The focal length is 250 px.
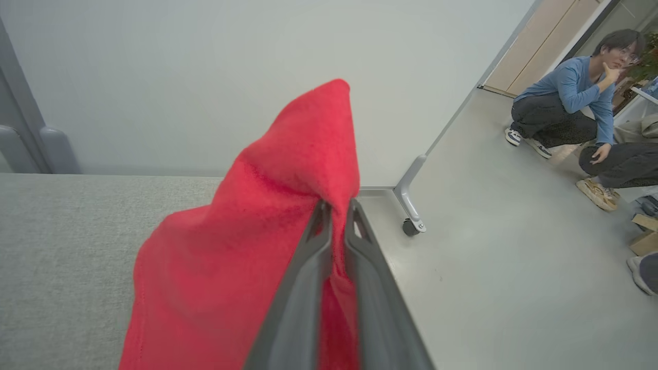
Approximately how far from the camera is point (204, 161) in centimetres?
60.9

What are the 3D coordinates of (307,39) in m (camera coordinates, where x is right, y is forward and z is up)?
(-0.043, 0.498, 0.287)

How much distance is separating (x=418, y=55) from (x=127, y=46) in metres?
0.587

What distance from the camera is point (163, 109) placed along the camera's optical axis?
0.503 metres

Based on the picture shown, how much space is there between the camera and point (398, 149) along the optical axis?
0.804 metres

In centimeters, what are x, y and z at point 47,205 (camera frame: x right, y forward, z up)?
(-29.1, 24.7, -2.2)

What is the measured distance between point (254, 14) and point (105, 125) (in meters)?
0.367

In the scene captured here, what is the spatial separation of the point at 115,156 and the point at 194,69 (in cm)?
26.8

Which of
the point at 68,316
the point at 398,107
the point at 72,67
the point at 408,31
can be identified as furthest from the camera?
the point at 398,107

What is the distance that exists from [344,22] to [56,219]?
0.534 meters

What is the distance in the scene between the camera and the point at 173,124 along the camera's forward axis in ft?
1.735

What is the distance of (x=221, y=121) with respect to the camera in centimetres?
55.7

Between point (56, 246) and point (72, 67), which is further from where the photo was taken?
point (72, 67)

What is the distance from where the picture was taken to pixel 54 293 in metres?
0.194

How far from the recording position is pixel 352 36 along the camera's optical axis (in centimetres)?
52.0

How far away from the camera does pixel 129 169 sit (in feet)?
1.858

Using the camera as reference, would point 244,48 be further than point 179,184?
Yes

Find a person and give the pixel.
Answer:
(576,97)
